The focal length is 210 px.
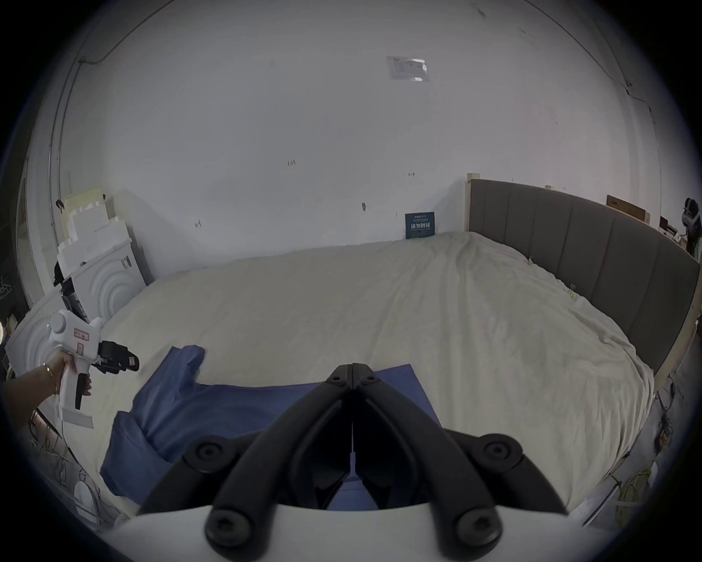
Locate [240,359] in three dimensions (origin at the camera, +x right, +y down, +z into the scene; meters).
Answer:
(-0.247, 0.173, 0.401)

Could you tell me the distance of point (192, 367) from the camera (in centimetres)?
36.9

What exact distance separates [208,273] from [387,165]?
1.08 meters

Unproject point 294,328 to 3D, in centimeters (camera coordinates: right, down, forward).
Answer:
(-13.7, 11.4, 48.3)

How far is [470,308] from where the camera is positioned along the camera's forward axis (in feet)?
1.49

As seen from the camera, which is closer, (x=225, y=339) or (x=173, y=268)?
(x=225, y=339)

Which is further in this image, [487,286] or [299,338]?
[487,286]

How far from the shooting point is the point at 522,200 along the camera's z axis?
56.8 centimetres

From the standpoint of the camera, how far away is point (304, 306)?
1.861 ft

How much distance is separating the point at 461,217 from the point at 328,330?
41.99 inches

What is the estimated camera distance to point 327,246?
3.689 feet

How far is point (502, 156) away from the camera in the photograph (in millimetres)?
905

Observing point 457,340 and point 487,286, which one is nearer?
point 457,340

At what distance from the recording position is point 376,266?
74.4cm

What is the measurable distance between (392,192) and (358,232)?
11.05 inches

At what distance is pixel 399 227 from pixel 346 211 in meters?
0.30

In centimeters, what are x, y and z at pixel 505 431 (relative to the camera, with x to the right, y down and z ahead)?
(23.2, 22.6, 19.8)

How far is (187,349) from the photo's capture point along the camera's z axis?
40.9cm

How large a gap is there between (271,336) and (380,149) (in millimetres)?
975

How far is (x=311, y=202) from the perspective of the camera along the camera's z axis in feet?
3.33

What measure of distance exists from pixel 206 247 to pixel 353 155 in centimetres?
100.6

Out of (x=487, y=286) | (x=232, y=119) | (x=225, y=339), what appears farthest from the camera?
(x=232, y=119)

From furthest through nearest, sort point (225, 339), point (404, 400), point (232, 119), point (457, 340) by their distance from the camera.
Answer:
point (232, 119), point (225, 339), point (457, 340), point (404, 400)
